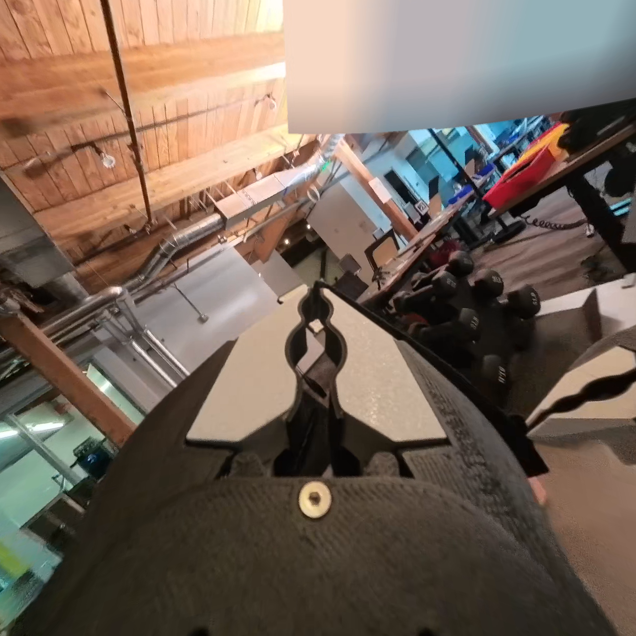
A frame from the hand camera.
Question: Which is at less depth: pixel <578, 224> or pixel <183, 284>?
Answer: pixel <578, 224>

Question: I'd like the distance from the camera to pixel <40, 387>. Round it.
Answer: 3.2 m

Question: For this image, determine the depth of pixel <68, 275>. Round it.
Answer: 2.4 m

